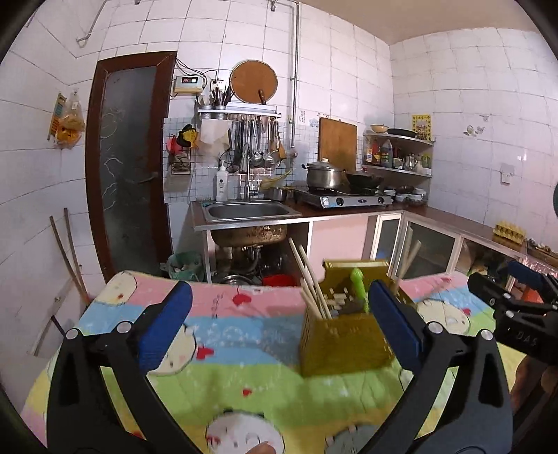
> Report the depth value at the spot at pixel (206, 213).
About 1.13 metres
> What's the additional depth of the spot at pixel (385, 76) compared with the spot at pixel (304, 193)?
About 0.40 metres
> Estimate depth: the spot at pixel (122, 183).
About 1.20 metres
> Give the depth of the spot at pixel (172, 127) relative to the camera.
About 1.22 metres
> How far is the spot at pixel (304, 193) away from the spot at pixel (172, 127)?
About 1.01 metres
